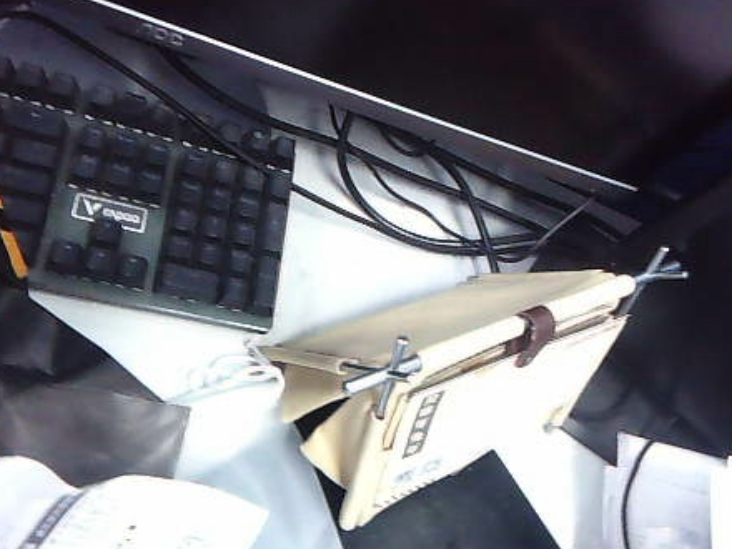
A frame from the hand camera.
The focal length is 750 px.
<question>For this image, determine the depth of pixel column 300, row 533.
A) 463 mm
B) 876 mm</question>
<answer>A)</answer>
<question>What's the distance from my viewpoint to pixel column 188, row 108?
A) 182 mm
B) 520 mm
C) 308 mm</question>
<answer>B)</answer>
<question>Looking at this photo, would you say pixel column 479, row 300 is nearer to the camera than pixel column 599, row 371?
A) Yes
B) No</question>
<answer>A)</answer>
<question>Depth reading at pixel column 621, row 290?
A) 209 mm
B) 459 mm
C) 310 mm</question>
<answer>B)</answer>
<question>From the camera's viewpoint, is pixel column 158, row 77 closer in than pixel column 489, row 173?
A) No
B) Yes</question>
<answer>B)</answer>
